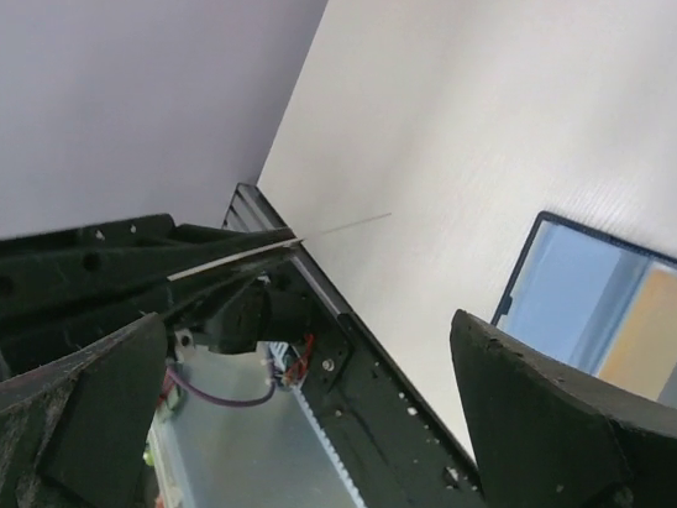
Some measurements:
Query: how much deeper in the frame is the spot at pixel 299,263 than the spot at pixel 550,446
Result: About 52.7cm.
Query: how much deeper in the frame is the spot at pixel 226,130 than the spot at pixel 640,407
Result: About 66.5cm.
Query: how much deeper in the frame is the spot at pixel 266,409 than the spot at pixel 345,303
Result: About 9.1cm.
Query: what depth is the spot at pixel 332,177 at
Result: About 59.6cm.
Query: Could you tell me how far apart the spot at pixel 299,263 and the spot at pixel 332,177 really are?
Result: About 11.6cm.
